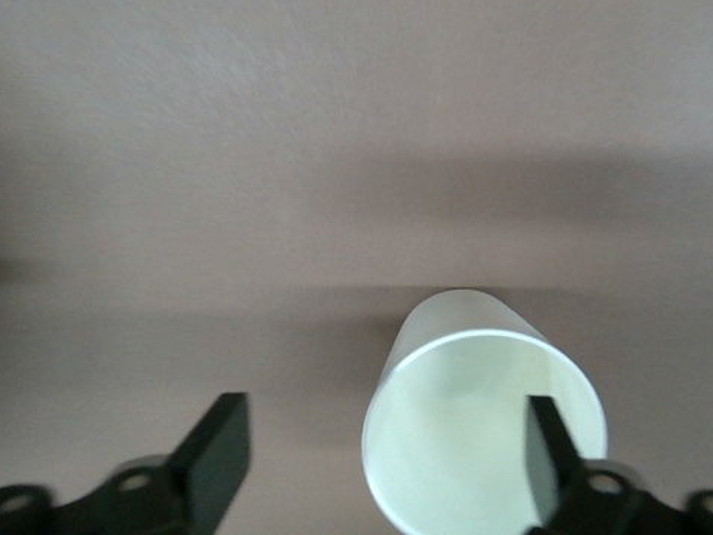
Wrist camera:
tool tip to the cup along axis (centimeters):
2.5
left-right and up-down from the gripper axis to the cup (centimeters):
1.8 right, 3.8 down
